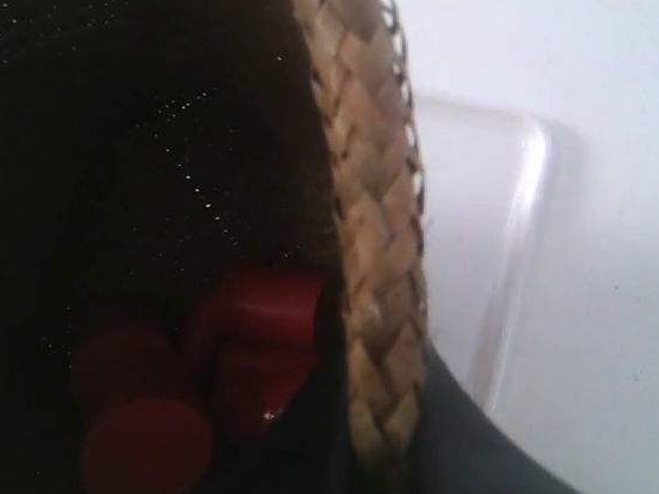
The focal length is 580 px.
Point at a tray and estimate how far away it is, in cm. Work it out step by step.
Position in the image: (516, 212)
Edges: (482, 109), (498, 397)
Size in the image = sqrt((498 - 482)^2 + (397 - 109)^2) = 288 px
True size ≈ 20.2 cm
Depth = focal length * true size / size in the image = 580 * 20.2 / 288 = 40.7 cm
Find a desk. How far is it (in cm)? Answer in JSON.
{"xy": [658, 153], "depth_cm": 40.2}
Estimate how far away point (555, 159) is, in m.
0.405
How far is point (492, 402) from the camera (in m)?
0.348
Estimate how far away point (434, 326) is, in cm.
36.6
